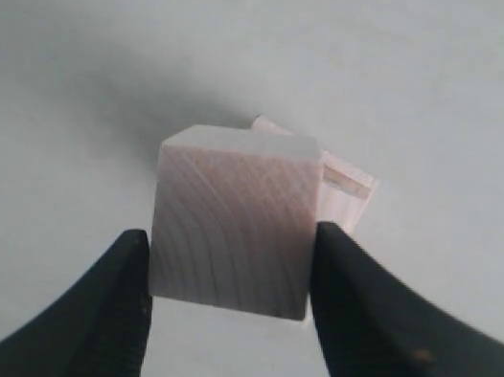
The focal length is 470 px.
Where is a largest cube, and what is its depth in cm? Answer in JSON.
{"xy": [234, 226], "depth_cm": 11.2}
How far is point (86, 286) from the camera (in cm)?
8.9
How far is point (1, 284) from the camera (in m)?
0.382
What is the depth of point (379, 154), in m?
0.345
